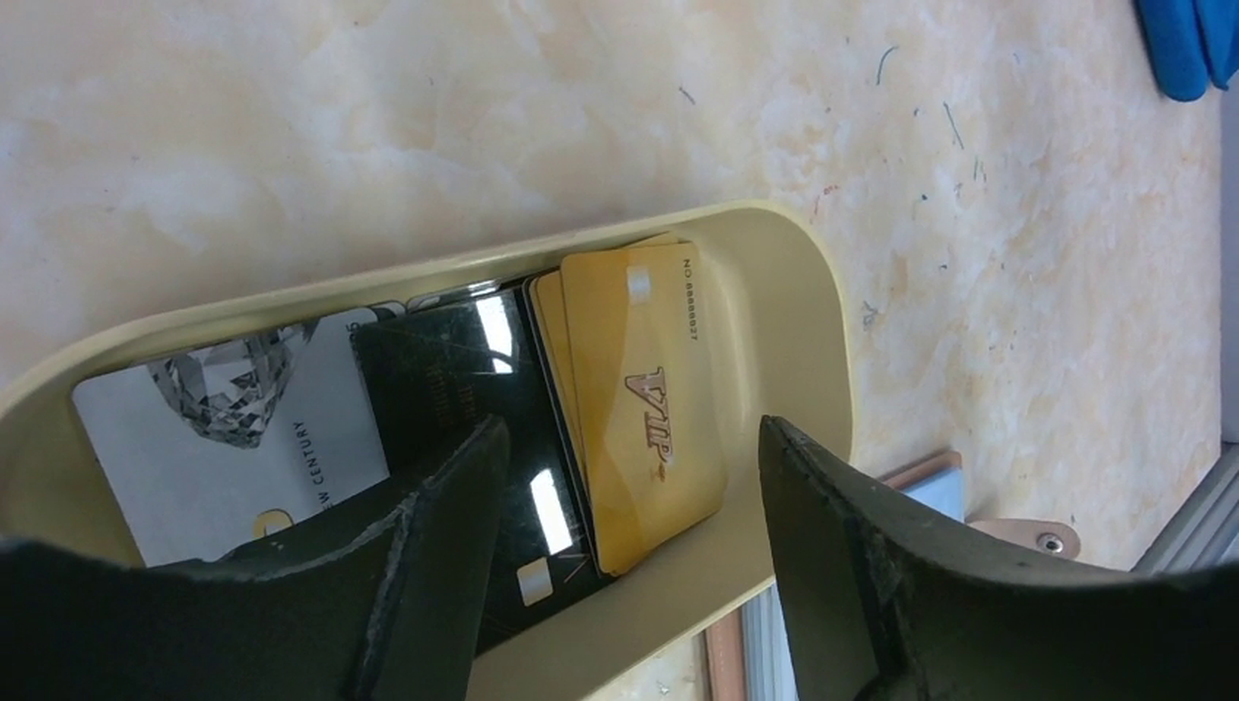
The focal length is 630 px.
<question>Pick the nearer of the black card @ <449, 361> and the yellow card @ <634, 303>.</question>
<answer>The black card.</answer>
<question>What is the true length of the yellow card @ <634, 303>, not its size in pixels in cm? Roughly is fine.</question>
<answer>Approx. 9 cm.</answer>
